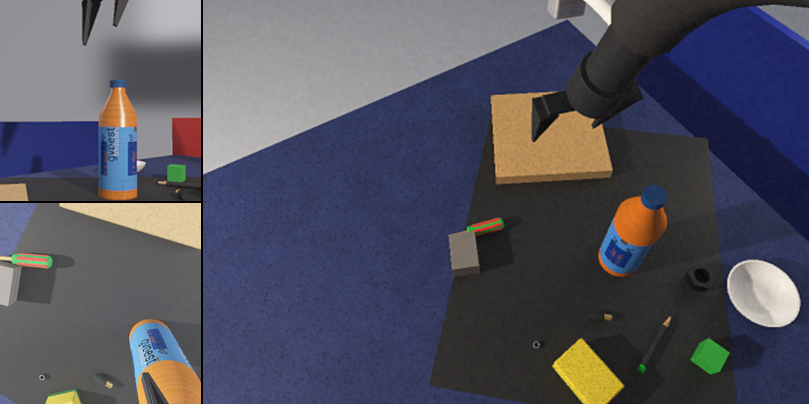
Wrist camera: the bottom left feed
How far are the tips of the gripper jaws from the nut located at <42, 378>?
~32.8 cm.

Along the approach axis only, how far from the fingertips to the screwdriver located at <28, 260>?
~24.5 cm.

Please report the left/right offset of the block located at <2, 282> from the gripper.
Left: 12.0 cm.

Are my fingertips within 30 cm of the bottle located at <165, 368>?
Yes.

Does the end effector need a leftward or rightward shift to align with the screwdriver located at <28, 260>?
Left.

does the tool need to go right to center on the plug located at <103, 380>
Yes.

